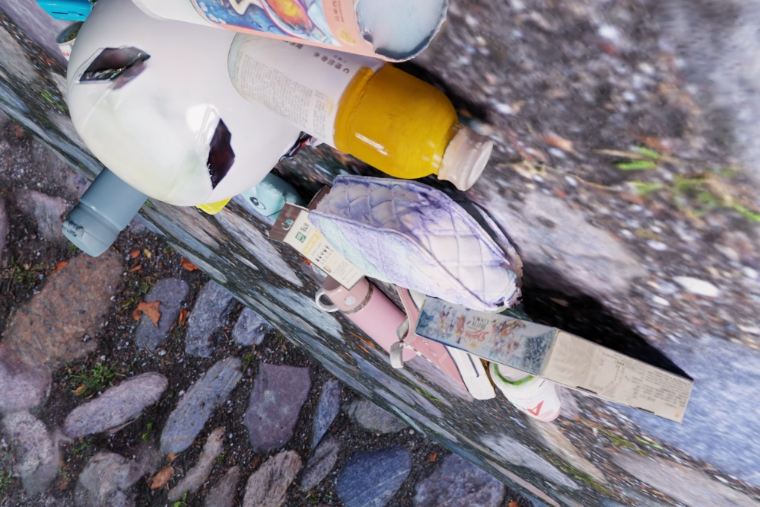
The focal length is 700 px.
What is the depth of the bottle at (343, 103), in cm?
47.2
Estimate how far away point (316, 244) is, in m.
0.808
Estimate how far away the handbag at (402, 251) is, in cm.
64.8
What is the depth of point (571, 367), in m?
0.632
